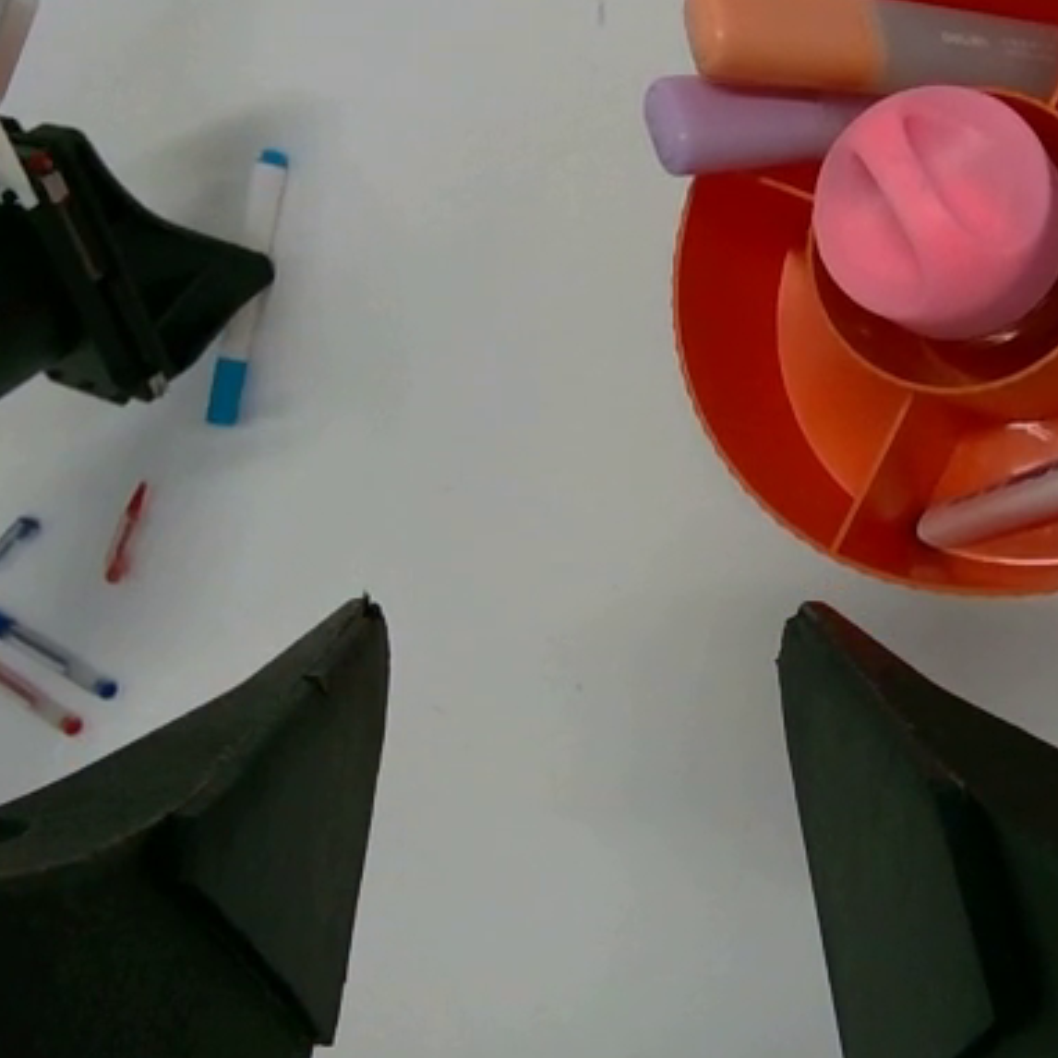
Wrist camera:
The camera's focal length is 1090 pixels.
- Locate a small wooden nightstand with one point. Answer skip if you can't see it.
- skip
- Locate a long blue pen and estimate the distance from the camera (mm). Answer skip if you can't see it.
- (x=37, y=646), 543 millimeters
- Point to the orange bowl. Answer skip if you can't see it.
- (x=738, y=411)
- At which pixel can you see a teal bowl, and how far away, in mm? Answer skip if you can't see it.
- skip
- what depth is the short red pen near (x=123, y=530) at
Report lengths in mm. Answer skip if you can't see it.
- roughly 513 millimeters
